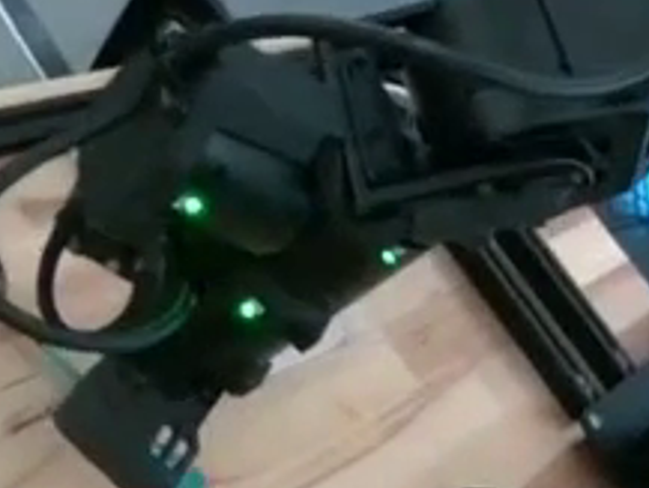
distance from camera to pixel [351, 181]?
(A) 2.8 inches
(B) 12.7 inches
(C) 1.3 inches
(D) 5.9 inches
B
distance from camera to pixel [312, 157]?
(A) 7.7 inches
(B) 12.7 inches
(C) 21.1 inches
B
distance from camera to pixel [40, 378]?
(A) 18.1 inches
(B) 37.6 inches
A
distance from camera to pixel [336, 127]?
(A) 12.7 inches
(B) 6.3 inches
A
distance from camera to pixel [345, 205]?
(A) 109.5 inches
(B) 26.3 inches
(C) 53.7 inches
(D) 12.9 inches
D
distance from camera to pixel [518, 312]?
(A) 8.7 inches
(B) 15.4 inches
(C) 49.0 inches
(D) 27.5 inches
D
